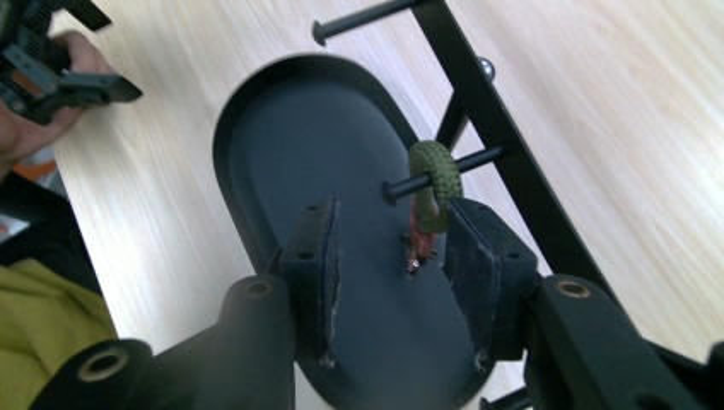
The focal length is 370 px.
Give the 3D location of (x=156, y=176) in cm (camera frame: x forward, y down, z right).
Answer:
(32.0, -2.4, -17.8)

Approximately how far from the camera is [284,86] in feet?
1.069

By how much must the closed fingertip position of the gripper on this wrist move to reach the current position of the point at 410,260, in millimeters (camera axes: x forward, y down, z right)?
(181, 38, 30)

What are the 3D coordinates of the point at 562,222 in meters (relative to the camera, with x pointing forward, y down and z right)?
(0.108, 0.005, 0.059)

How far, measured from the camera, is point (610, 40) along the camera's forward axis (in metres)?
0.325

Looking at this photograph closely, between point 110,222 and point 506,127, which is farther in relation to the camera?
point 110,222

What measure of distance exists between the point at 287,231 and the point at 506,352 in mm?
246

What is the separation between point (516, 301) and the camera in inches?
2.81

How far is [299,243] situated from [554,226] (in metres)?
0.078

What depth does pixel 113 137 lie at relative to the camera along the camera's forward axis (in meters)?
0.329

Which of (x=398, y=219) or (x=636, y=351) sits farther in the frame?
(x=398, y=219)

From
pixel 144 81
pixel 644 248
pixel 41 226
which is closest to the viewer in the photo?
pixel 644 248

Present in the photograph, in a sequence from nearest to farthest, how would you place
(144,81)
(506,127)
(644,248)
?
(506,127), (644,248), (144,81)

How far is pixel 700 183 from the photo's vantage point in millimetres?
297

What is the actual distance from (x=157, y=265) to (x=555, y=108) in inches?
14.15

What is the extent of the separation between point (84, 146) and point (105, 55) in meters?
0.090

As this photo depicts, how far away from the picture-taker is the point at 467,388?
0.264m

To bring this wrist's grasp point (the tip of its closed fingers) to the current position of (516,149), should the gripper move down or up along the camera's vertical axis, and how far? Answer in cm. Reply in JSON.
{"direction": "up", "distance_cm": 2.4}

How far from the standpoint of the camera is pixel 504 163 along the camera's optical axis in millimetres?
121

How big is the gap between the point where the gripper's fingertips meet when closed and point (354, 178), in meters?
0.199

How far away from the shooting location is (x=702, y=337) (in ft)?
0.908

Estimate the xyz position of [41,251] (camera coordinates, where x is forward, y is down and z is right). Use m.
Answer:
(0.405, 0.052, -0.351)

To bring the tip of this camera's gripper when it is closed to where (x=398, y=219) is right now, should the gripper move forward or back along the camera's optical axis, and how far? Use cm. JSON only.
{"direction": "forward", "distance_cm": 18.8}

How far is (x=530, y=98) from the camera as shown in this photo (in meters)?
0.318

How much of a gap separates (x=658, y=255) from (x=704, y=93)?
0.147 meters

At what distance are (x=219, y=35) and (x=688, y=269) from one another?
1.452ft

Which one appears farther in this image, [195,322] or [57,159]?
[57,159]
